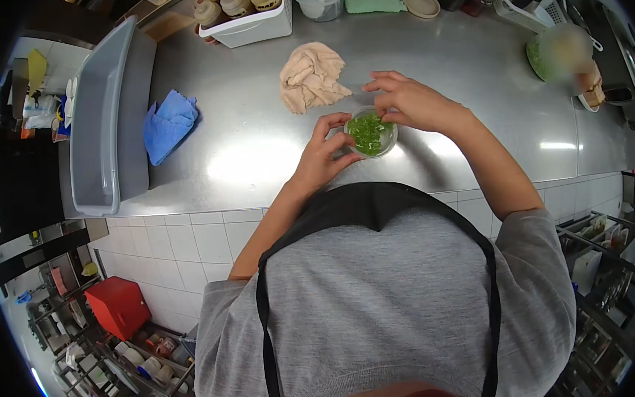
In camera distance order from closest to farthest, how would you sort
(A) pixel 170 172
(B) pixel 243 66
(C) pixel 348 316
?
(C) pixel 348 316 → (B) pixel 243 66 → (A) pixel 170 172

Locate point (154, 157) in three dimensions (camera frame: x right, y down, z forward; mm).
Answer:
(-396, -96, 435)

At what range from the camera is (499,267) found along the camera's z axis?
5.44 inches

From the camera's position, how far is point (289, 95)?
1.281ft

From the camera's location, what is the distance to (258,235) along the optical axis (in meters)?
0.353

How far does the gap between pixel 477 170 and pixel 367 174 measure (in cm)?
20.7

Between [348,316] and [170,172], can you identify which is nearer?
[348,316]

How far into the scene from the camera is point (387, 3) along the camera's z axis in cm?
32.6

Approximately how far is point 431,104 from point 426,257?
185 mm

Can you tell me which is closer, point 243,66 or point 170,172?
point 243,66

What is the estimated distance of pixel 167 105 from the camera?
0.420 meters

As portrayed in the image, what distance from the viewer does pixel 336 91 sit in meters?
0.384

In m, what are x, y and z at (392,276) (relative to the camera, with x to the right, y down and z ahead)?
(0.059, 0.063, 0.166)

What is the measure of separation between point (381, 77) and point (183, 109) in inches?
16.49

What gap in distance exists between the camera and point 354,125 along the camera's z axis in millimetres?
344

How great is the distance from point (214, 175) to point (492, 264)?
0.492 metres

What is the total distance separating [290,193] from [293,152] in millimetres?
111

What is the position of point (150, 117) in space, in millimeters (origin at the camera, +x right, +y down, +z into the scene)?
(-426, -200, 429)

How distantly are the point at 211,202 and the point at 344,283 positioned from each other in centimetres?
39.3

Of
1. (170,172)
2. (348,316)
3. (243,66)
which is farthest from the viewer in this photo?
(170,172)

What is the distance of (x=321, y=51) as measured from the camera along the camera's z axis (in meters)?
0.367

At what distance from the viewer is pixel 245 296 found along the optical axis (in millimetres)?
188
